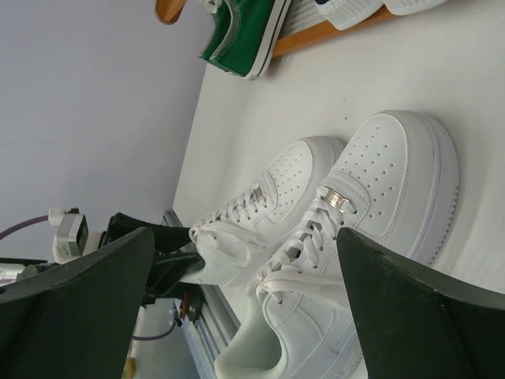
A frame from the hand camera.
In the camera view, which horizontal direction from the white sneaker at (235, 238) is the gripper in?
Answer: right
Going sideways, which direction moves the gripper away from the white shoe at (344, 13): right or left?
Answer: left
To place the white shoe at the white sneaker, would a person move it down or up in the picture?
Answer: down
